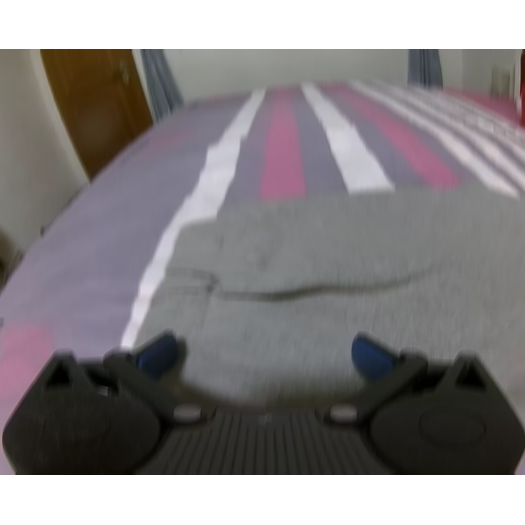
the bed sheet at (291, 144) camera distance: 374 millimetres
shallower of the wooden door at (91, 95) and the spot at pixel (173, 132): The spot at pixel (173, 132)
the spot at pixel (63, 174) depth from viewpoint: 1742 millimetres
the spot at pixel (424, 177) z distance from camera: 262 millimetres
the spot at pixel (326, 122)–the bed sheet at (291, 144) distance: 130 millimetres
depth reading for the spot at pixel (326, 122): 438 millimetres
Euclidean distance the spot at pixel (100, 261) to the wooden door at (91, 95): 2094 millimetres
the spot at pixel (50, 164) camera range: 1579 millimetres
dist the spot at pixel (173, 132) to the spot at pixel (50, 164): 1900 millimetres
